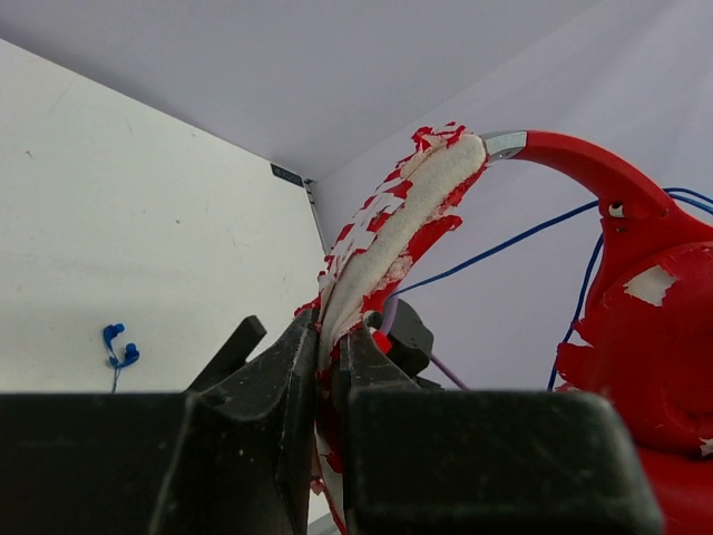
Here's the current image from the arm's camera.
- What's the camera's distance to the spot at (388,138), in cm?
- 101.9cm
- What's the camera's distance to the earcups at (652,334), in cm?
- 14.9cm
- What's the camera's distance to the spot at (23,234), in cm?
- 48.3cm
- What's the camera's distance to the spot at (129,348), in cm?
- 52.3cm
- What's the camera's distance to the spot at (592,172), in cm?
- 15.3cm
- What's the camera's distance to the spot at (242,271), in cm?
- 75.2cm
